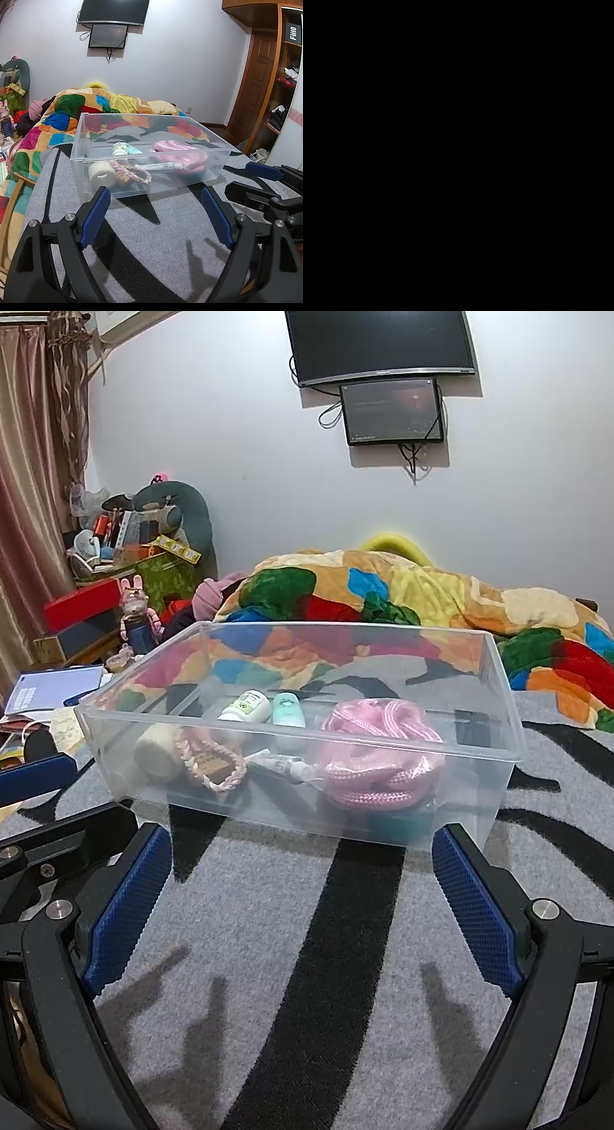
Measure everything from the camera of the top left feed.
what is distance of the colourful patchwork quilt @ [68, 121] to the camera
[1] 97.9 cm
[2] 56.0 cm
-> 2
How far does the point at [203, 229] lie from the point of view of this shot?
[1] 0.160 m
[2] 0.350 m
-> 1
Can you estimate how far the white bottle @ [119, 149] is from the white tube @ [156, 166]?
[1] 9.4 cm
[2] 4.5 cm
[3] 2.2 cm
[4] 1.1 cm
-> 1
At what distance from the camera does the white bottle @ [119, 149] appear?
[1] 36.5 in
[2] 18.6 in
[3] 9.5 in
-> 3
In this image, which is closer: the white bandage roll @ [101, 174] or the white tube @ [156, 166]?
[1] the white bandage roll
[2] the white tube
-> 1
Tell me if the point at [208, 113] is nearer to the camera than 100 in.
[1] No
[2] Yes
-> 2
